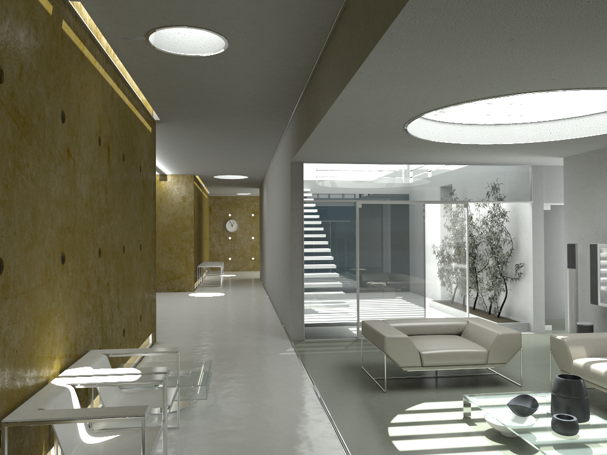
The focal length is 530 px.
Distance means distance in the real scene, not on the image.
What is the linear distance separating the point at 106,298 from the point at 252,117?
363cm

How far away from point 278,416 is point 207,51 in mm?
3393

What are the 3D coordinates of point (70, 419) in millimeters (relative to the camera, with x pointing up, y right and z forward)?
(-997, -1206, 2726)

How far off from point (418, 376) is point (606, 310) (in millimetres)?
2819

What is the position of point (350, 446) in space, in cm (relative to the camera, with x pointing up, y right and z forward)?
(-166, 36, 398)

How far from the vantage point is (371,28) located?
10.3 feet

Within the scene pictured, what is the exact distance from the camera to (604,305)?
21.2 ft

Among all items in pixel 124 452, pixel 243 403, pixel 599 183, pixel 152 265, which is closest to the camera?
pixel 124 452

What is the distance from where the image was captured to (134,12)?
399cm

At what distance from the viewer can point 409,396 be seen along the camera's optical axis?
5201 millimetres

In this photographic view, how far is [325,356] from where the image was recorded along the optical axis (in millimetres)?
6906

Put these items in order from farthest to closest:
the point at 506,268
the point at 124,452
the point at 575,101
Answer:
1. the point at 506,268
2. the point at 575,101
3. the point at 124,452

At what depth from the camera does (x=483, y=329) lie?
18.9 ft

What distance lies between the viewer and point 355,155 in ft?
24.0

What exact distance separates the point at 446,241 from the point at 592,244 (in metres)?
2.11

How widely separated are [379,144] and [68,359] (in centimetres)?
422

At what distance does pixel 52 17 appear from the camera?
352 centimetres

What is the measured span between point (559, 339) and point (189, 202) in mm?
11323

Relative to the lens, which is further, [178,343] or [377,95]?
[178,343]

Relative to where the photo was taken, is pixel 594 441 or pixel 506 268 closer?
pixel 594 441

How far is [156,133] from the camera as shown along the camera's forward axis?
28.6 ft

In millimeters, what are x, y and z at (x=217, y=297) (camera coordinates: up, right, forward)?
(-1788, -2196, 13384)

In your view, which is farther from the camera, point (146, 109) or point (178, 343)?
point (178, 343)
